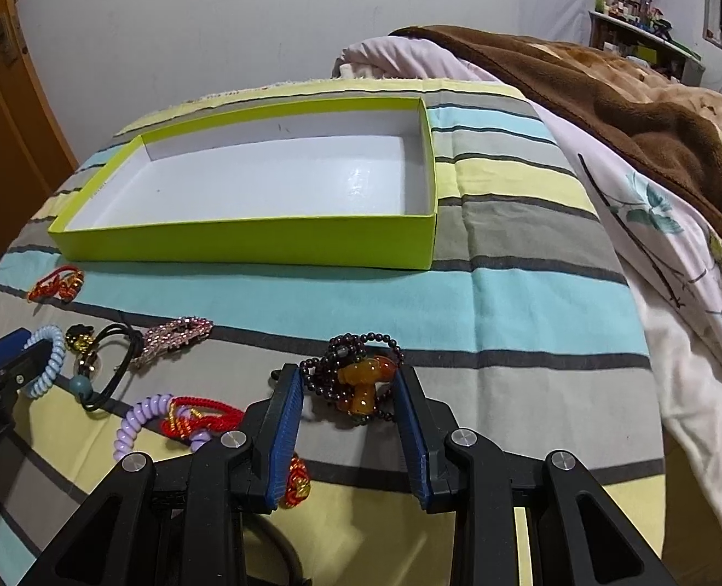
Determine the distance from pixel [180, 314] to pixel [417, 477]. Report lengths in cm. I'd say 14.3 cm.
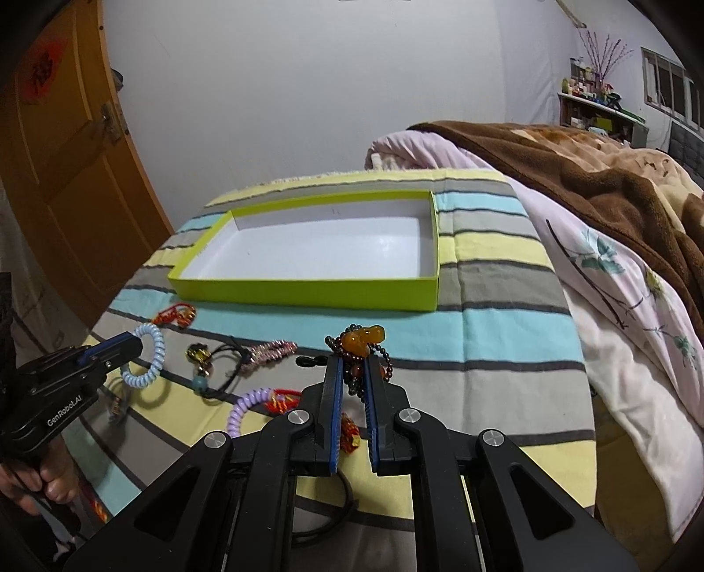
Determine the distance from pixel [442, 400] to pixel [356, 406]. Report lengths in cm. I'd say 5.4 cm.
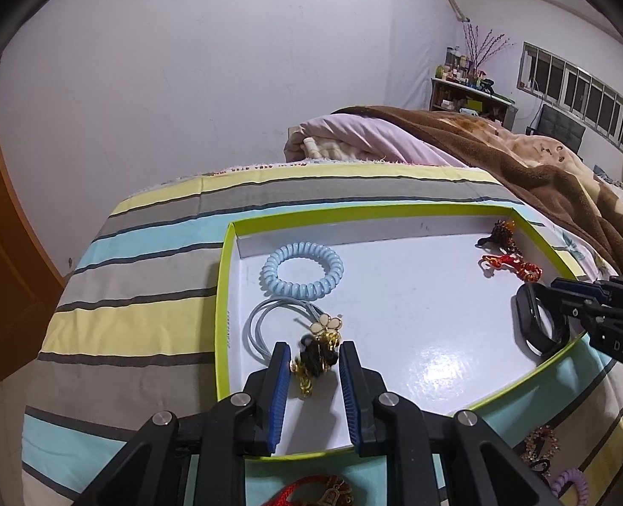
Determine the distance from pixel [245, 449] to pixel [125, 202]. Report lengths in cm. I'd say 36.0 cm.
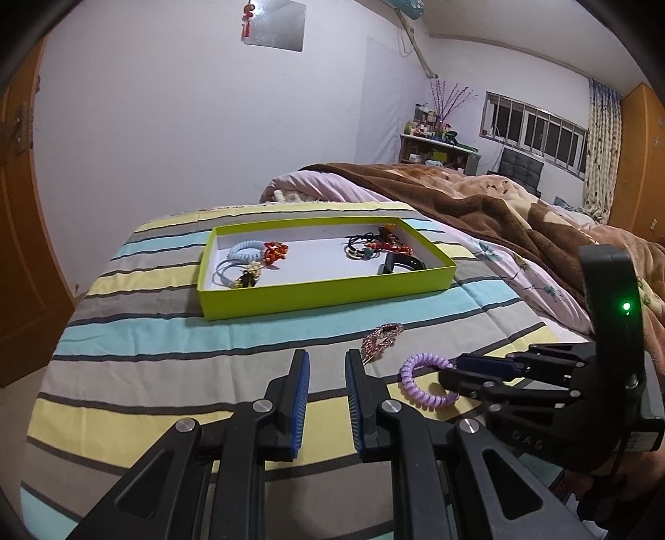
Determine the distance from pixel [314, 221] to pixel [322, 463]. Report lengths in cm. I'd say 30.6 cm.
